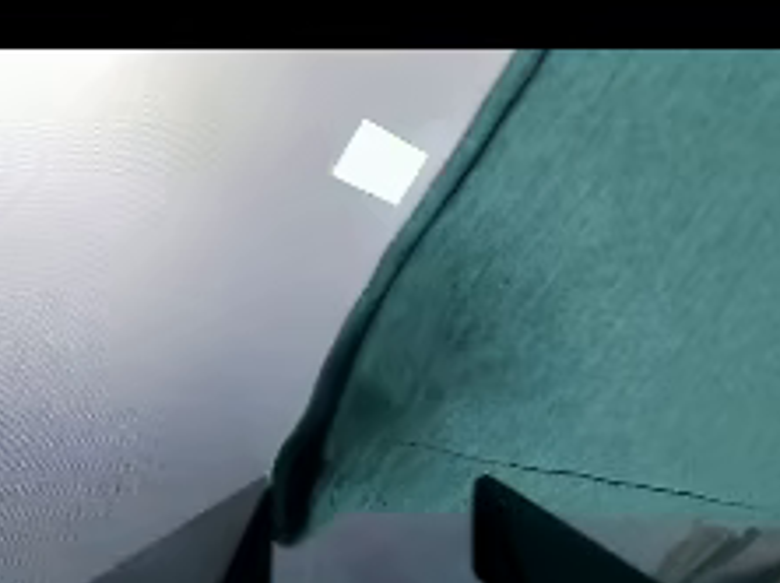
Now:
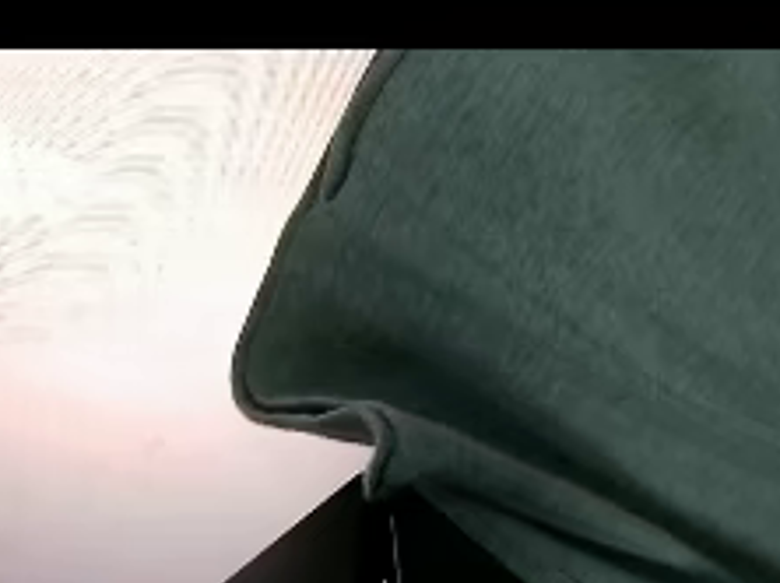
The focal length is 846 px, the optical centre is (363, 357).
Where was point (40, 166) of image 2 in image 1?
out of view
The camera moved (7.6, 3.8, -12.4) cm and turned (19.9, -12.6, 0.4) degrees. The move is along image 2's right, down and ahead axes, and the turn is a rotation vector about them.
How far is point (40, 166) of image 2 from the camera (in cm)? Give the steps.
Match in image 1: out of view, so can't triangulate
Estimated depth ≈ 23.6 cm
